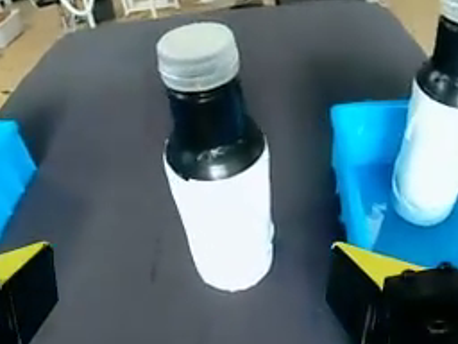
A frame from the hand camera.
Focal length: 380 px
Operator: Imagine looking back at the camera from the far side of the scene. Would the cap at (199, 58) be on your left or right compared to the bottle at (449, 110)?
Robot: right
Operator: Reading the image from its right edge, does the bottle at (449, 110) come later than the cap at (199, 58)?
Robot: no
